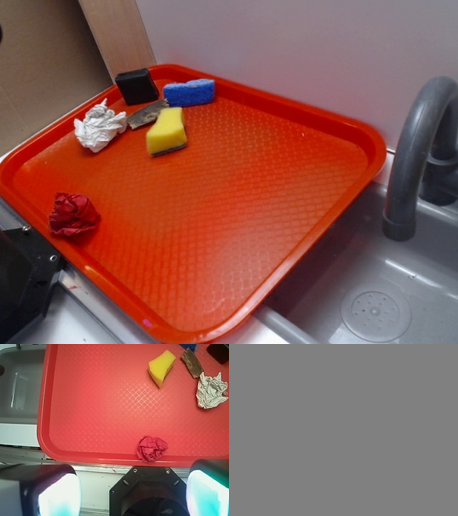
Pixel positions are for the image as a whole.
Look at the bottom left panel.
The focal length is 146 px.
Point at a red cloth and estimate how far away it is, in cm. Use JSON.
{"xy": [152, 449], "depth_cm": 26.3}
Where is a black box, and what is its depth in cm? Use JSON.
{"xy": [223, 349], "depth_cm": 26.7}
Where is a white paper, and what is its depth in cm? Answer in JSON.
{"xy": [211, 391], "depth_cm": 27.6}
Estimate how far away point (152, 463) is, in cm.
27.3
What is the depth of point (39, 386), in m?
0.310
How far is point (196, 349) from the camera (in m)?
0.299
